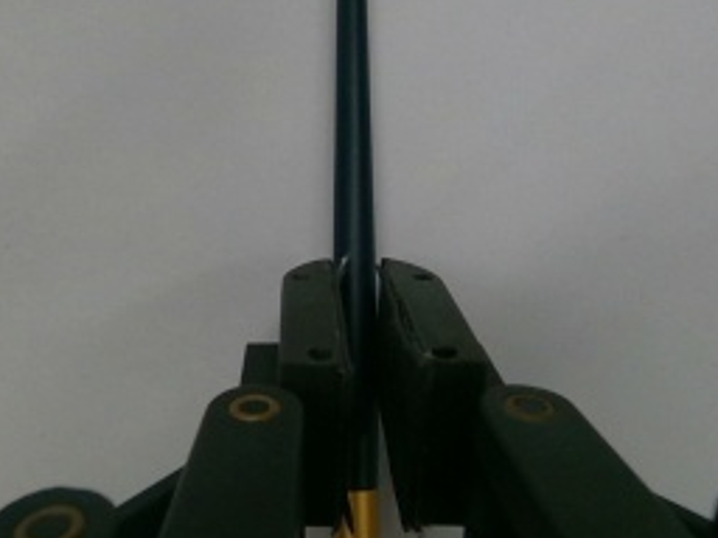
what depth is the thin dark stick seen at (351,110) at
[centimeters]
11.6
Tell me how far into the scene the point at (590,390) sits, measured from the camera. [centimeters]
11.1
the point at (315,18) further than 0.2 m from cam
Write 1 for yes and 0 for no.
0
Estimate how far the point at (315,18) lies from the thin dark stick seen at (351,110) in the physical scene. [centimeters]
2.1
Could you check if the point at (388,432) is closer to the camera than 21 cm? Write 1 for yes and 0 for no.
1
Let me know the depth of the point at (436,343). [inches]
3.0
